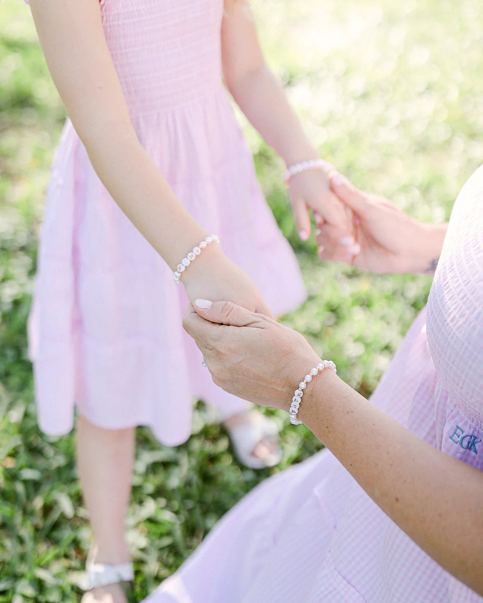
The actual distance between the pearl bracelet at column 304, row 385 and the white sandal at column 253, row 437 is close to 19.5 inches.
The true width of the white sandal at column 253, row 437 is 2.7 inches.
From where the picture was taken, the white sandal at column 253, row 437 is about 47.7 inches away.
